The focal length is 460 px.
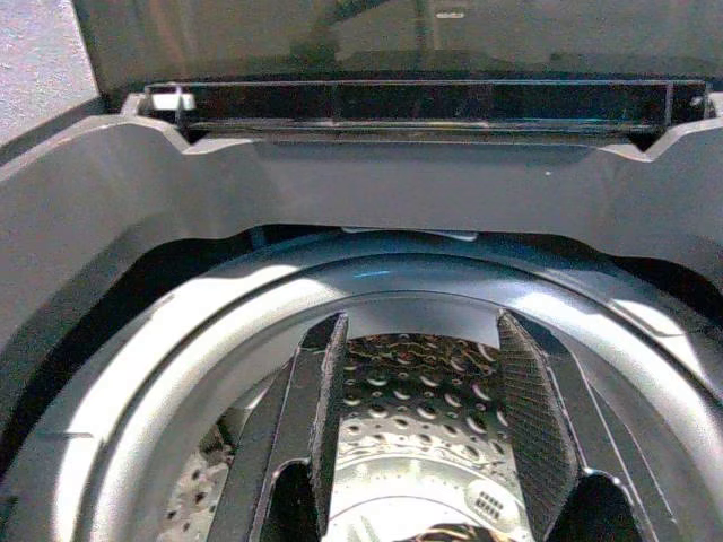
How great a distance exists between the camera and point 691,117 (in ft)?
0.838

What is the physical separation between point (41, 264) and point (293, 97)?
16.8cm

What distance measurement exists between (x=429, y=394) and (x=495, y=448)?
11.0 centimetres

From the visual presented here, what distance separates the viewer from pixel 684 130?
24.6cm

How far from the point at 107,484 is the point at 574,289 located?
33.4 cm

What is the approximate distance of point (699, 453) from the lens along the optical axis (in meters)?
0.283

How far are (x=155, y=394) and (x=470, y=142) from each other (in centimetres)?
25.7

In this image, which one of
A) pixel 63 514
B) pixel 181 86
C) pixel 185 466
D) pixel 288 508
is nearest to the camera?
pixel 288 508

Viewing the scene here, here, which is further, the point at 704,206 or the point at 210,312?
the point at 210,312

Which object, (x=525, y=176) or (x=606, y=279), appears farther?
(x=606, y=279)

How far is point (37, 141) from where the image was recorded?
10.08 inches

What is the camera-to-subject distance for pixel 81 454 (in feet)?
0.844

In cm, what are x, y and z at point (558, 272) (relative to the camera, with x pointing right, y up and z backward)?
(14.7, -0.3, -34.7)

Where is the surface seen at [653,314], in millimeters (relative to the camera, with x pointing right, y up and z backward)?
(198, -31, -312)

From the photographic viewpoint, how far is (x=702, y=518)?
285 mm

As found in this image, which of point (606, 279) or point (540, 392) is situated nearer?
point (540, 392)

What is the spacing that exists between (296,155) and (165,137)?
0.080m

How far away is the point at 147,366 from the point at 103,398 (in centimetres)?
3.2

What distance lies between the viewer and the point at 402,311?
410 millimetres

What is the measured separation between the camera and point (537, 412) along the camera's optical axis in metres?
0.082

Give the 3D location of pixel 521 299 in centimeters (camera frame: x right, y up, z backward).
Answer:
(12.6, -2.5, -36.8)

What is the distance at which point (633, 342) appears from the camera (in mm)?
322

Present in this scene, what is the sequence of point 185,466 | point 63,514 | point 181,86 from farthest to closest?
point 185,466 > point 181,86 > point 63,514
